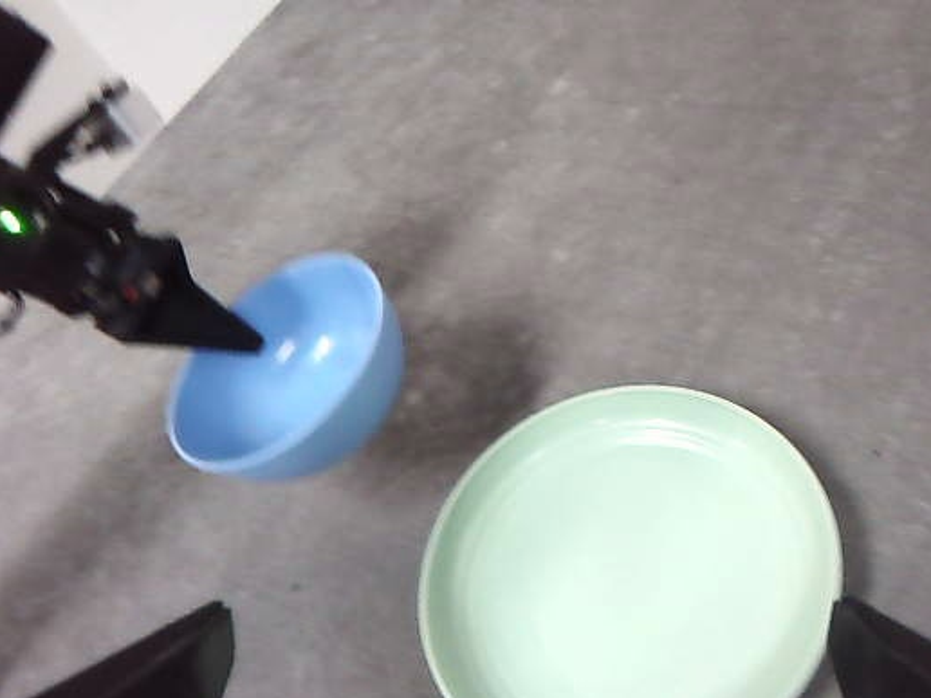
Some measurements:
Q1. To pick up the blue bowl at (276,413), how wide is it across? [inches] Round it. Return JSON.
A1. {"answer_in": 5}

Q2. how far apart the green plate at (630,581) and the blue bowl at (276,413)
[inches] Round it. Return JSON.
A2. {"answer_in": 9}

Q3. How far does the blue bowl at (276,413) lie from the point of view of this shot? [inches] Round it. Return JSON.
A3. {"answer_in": 19}

